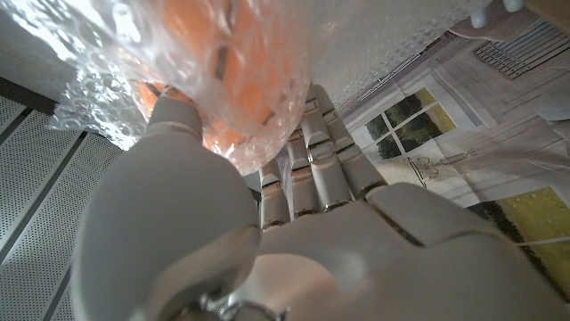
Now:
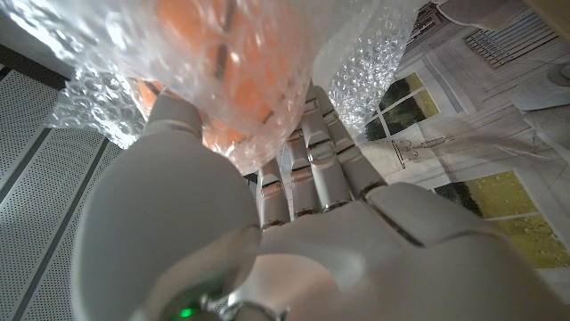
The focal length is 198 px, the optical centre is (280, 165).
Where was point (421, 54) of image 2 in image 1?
[429, 69]
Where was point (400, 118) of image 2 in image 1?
[414, 134]
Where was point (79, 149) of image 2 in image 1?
[95, 180]
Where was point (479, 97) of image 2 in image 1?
[499, 109]
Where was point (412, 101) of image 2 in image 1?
[426, 116]
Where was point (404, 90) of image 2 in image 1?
[416, 106]
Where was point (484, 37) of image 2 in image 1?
[495, 48]
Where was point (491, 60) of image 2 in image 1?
[506, 71]
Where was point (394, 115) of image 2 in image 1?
[407, 132]
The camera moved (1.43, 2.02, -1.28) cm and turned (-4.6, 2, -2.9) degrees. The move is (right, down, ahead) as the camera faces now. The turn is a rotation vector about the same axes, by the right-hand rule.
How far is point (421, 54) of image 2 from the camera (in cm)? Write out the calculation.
Match in image 1: (429, 69)
Lens distortion: small, but non-square pixels can throw off triangulation
Depth ≈ 59.4 cm
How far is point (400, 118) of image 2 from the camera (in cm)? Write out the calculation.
Match in image 1: (414, 134)
Lens distortion: small
Without the rotation = (414, 134) rotated by (4.6, -2, 2.9) degrees = (408, 125)
Parallax in x = 408 - 400 = 8 px, too small to triangulate
Depth ≈ 57.2 cm
